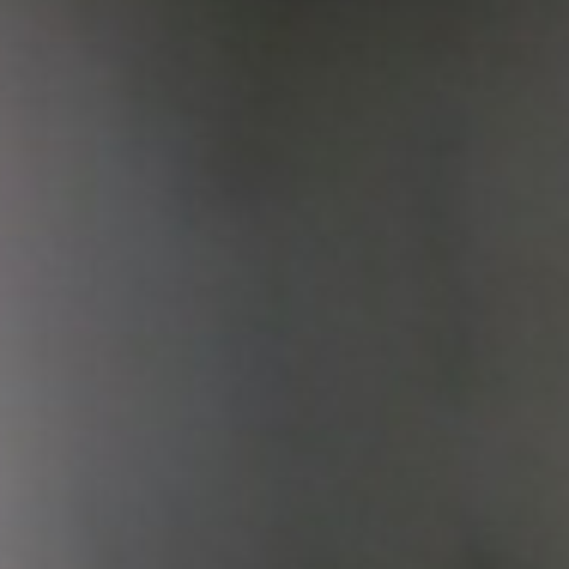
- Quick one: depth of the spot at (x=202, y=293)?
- Around 185 mm.
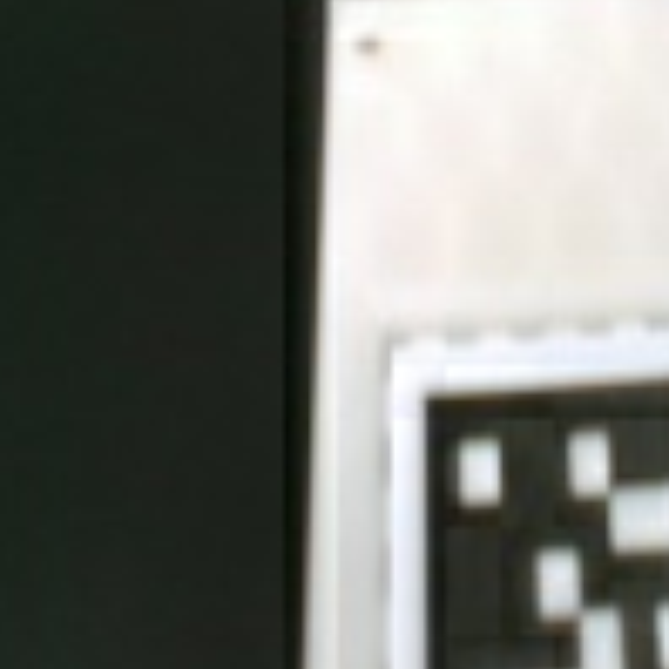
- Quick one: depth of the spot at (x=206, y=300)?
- Around 219 mm.
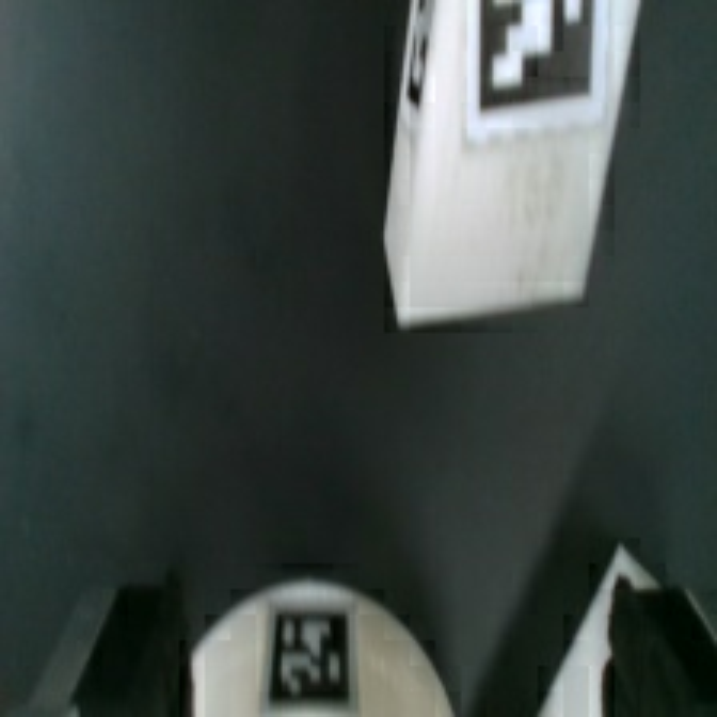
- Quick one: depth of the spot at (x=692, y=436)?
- Around 145 mm.
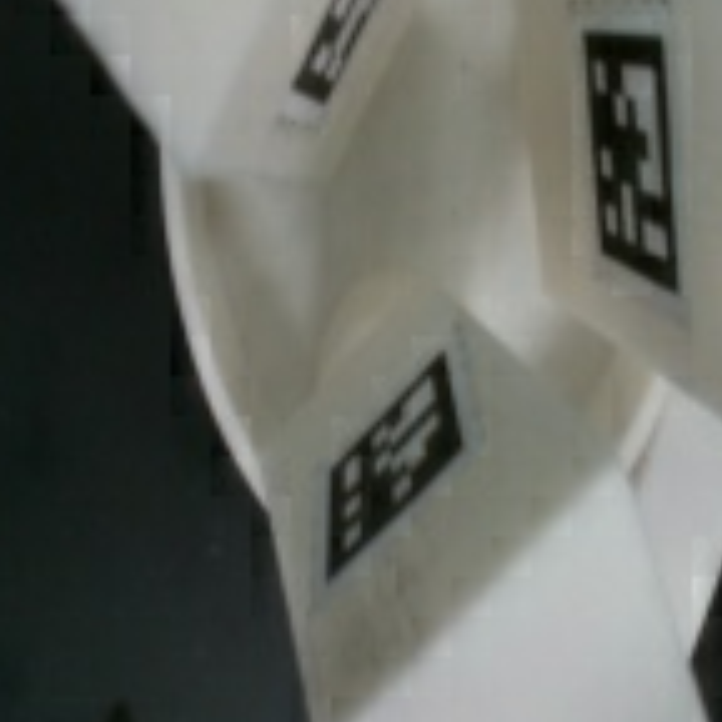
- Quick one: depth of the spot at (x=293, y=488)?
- Around 124 mm.
